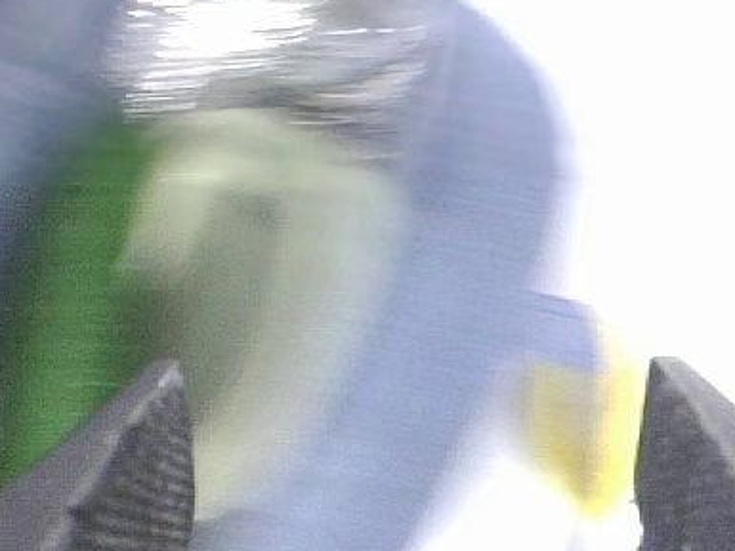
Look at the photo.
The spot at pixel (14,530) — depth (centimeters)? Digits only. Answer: 8.4
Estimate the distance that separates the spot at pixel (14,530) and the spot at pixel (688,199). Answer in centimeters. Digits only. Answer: 25.4
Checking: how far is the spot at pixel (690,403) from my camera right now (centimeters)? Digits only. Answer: 10.3
